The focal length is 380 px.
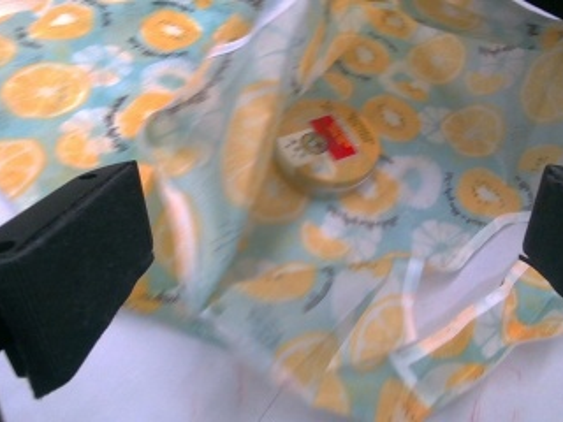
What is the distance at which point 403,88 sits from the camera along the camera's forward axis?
31.6cm

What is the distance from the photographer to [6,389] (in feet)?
0.618

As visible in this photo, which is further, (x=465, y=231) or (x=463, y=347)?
(x=465, y=231)

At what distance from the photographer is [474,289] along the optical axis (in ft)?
0.770

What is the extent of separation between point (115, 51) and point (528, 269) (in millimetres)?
337

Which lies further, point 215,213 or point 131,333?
point 131,333

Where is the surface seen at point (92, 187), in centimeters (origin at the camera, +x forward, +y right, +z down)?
(7.4, -3.5, -0.4)

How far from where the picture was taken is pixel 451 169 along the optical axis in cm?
27.6

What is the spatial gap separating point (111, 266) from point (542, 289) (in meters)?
0.266

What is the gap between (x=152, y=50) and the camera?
1.002 feet

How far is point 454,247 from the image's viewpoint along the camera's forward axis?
24.7cm

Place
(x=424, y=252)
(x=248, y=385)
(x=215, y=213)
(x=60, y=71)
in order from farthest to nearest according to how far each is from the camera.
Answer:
(x=60, y=71) → (x=424, y=252) → (x=248, y=385) → (x=215, y=213)

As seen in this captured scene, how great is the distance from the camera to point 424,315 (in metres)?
0.224

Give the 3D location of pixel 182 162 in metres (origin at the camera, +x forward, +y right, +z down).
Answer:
(0.168, -0.042, -0.021)

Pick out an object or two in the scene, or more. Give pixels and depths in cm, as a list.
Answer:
- round tin [326,145]: 25.1 cm

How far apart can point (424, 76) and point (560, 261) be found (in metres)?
0.289

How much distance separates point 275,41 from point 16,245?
14.2 centimetres

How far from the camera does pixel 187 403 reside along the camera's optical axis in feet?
0.630
